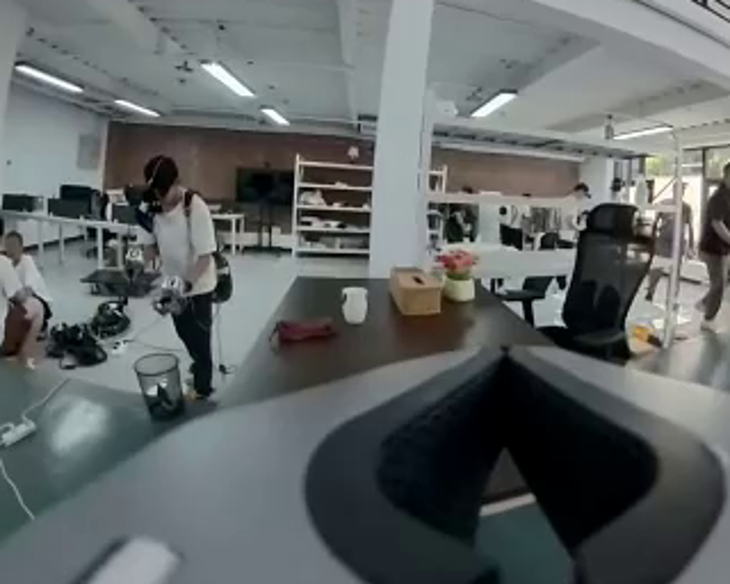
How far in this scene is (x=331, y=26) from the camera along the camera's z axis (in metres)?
2.426

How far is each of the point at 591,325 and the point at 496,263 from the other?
28.10 inches

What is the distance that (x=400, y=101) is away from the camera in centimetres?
143.9

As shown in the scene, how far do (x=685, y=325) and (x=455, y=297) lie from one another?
297.1 centimetres

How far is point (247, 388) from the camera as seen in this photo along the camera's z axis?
2.457ft

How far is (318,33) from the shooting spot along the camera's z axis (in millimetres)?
2597

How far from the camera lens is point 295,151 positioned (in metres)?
5.158

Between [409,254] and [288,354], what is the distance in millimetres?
908

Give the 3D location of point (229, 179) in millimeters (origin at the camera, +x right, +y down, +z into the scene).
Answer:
(-2178, -1624, 5390)

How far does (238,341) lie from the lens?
314.1 cm

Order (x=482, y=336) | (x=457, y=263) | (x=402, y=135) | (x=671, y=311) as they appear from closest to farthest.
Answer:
1. (x=482, y=336)
2. (x=457, y=263)
3. (x=402, y=135)
4. (x=671, y=311)

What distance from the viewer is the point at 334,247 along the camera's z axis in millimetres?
5299

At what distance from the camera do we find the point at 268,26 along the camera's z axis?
2.543 meters

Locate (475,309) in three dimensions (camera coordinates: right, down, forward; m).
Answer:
(0.364, 0.068, 1.149)

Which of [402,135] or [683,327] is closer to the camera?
[402,135]

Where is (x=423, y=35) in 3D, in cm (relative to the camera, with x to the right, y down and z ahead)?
(19.4, -119.8, 133.1)

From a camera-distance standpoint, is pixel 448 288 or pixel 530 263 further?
pixel 530 263

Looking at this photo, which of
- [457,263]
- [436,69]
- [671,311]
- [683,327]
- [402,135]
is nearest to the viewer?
[457,263]

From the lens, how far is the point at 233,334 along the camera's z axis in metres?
3.268

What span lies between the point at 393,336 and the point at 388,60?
1234mm

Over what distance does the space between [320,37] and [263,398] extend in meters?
3.135

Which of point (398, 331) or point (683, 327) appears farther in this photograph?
point (683, 327)

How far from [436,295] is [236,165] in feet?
16.844
